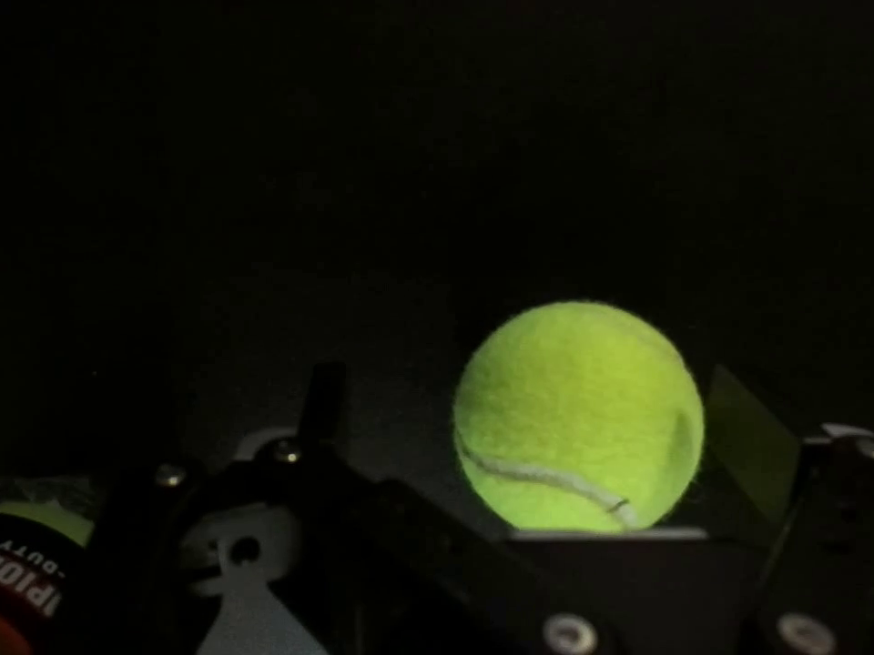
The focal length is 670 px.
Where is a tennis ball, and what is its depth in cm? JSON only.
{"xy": [575, 406], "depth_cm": 16.2}
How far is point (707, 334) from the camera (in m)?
0.226
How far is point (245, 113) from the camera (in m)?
0.209
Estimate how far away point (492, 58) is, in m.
0.209
